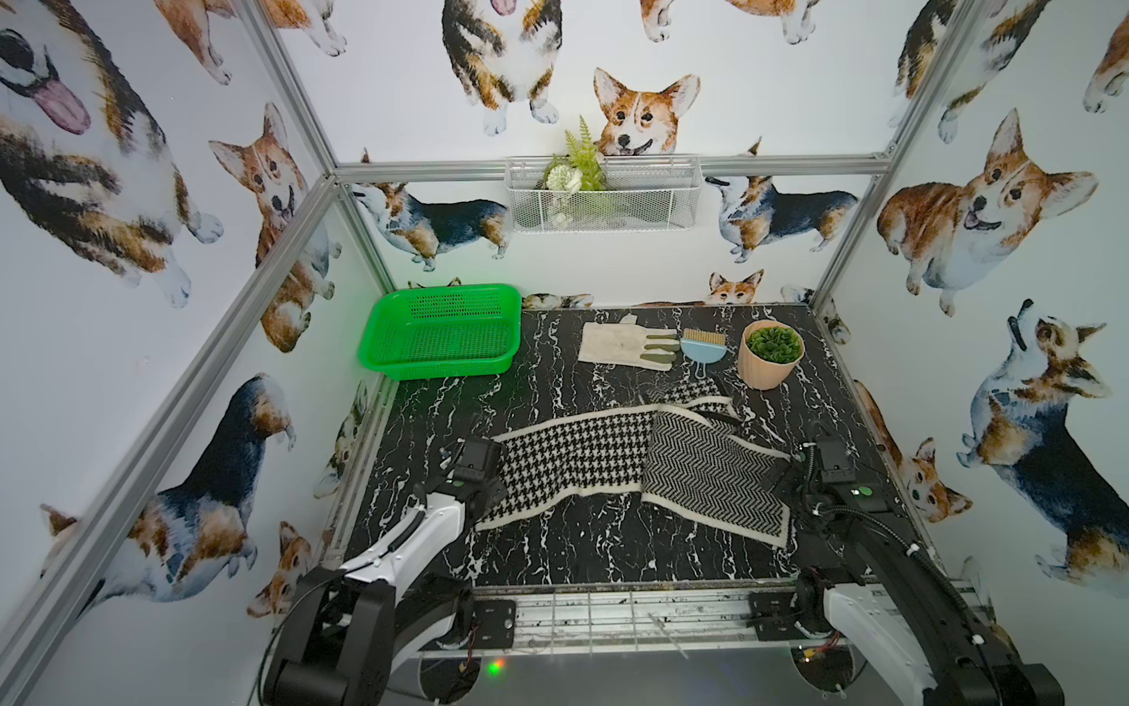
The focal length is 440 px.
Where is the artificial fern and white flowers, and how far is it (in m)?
(578, 173), 0.833 m
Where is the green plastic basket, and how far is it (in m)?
(408, 332), 1.185 m
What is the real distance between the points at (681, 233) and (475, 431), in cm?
63.7
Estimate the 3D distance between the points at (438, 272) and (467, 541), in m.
0.680
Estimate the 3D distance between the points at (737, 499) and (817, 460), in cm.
27.0
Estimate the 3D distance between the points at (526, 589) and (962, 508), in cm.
81.8
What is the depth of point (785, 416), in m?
1.022
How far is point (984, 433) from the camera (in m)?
0.766
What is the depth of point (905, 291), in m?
0.951
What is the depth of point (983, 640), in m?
0.430
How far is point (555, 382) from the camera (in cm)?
108.4
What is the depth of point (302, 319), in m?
0.838
